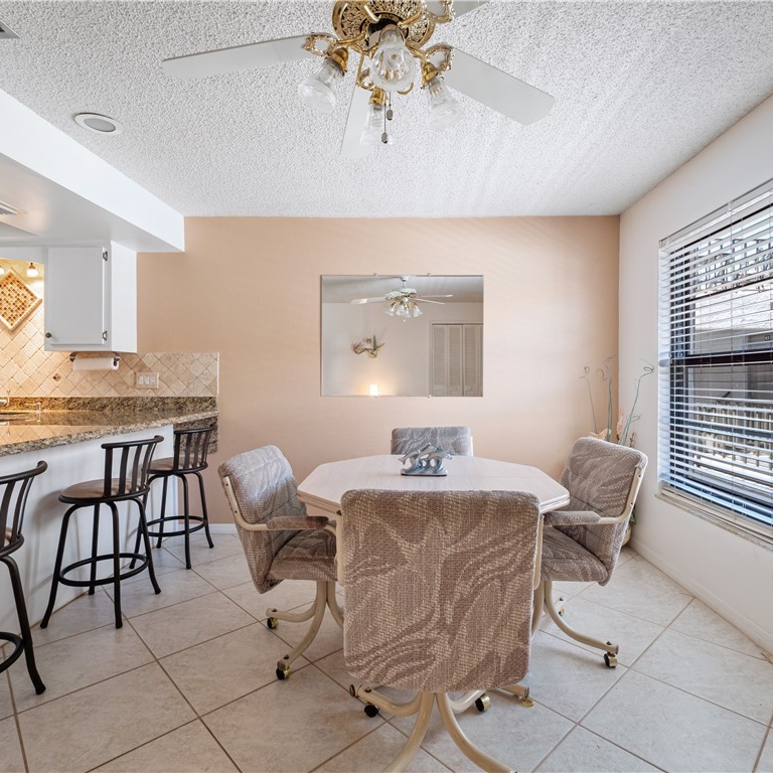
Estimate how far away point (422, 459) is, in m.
2.152
